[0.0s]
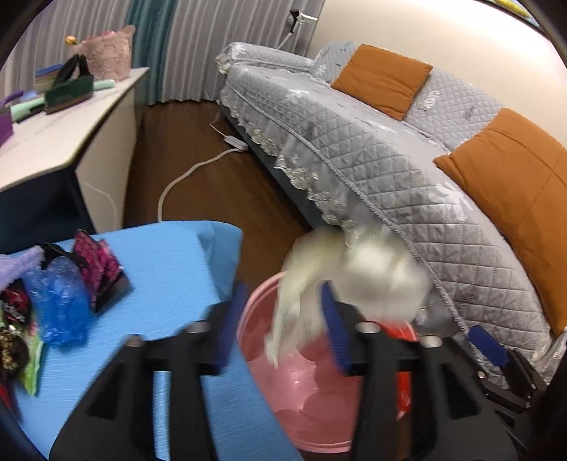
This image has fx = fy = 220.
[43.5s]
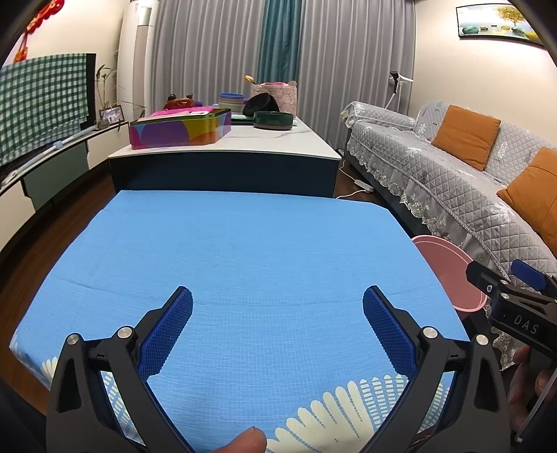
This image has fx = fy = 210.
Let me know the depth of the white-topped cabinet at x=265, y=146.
The depth is 0.466 meters.
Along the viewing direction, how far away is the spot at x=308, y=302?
The spot at x=308, y=302 sits about 0.255 meters away.
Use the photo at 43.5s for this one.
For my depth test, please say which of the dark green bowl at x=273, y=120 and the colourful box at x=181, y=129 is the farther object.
the dark green bowl
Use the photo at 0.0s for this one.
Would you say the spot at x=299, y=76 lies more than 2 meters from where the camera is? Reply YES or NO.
NO.
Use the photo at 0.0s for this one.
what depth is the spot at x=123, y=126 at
0.385 meters from the camera.
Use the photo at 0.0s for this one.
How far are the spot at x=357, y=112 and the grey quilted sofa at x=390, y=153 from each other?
They're about 0.267 meters apart.
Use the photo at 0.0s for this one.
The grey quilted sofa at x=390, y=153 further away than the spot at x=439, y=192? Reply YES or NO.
YES.
